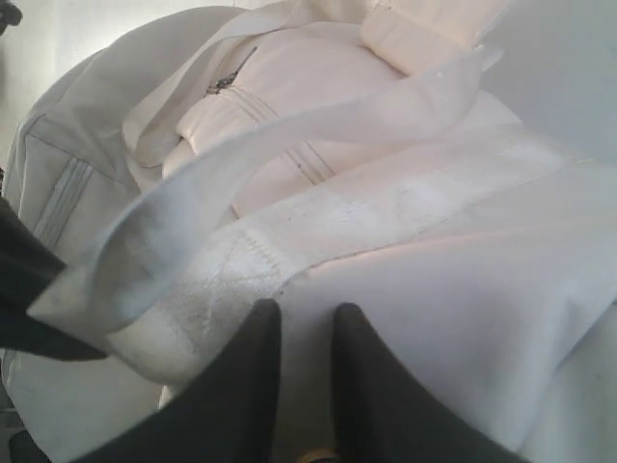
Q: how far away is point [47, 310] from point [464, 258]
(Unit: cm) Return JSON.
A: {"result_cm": 9.9}
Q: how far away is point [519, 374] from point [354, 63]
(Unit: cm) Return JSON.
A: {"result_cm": 17.7}
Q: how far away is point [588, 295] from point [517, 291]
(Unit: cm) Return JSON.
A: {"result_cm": 1.8}
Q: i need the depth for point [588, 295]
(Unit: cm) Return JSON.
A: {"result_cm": 11.8}
